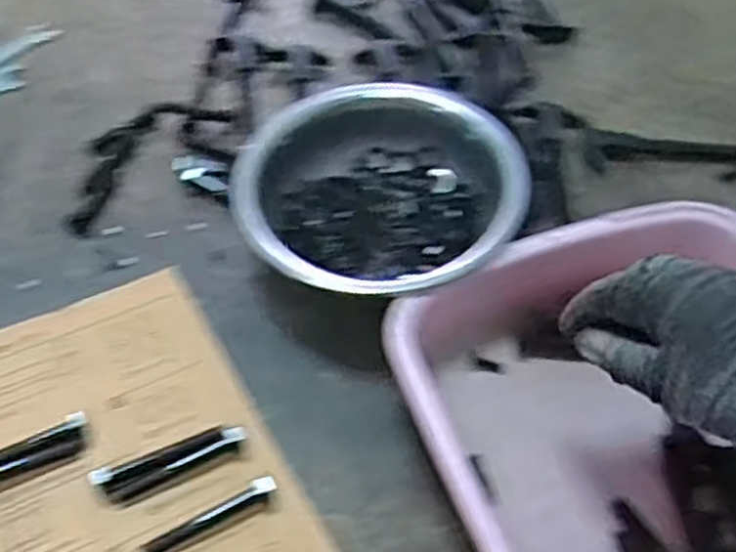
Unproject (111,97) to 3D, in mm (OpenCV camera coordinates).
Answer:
(-203, -141, 616)

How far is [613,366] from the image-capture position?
36.3cm

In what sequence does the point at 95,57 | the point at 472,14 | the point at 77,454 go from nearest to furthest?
1. the point at 77,454
2. the point at 95,57
3. the point at 472,14

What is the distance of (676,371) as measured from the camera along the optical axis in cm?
33.4

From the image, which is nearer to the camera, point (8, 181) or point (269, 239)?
point (269, 239)

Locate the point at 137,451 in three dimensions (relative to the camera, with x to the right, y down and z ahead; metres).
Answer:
(-0.130, 0.099, 0.424)

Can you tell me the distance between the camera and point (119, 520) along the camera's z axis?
1.317ft

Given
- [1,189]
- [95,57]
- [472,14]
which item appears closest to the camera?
[1,189]

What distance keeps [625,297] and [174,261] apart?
0.954ft

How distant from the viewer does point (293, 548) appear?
1.316ft

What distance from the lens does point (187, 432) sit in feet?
1.43

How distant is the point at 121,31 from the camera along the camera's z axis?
2.213ft

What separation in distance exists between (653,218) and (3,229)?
41.9 centimetres

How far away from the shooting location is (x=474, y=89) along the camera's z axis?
2.100ft

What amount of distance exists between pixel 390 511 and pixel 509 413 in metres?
0.09

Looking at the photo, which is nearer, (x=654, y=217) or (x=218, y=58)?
(x=654, y=217)

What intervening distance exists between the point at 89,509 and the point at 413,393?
0.18 m

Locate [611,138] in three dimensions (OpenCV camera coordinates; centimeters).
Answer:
(18.6, -10.4, 62.4)

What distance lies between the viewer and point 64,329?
47.7 centimetres

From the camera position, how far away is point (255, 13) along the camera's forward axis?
2.380 ft

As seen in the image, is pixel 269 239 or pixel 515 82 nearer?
pixel 269 239

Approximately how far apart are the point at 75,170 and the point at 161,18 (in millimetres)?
202

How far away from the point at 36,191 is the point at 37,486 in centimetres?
22.9
